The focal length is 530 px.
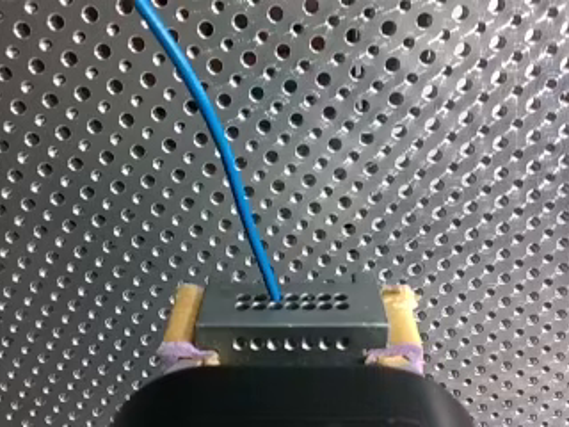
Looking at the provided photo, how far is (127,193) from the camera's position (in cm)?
34.3

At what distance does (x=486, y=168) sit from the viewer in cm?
33.7

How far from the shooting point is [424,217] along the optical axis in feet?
1.154

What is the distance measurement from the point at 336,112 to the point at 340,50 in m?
0.036

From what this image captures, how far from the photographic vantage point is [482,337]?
393 millimetres

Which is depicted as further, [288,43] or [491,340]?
[491,340]

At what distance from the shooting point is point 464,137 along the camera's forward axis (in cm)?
32.9

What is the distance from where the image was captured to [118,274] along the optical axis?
0.371 meters

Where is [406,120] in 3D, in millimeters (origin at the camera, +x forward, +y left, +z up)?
(324, -73, 56)

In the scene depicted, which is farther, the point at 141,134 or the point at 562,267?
the point at 562,267

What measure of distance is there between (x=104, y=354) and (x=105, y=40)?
0.226 m

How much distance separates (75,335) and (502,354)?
1.039 feet

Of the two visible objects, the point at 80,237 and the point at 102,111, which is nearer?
the point at 102,111

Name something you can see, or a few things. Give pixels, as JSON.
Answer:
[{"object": "blue cable", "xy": [219, 143]}, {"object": "dark grey connector", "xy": [292, 322]}]

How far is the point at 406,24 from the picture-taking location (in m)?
0.302

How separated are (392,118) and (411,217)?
71 mm

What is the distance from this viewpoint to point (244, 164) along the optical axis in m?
0.340

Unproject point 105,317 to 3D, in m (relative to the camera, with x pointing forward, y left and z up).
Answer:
(0.383, 0.128, -0.075)
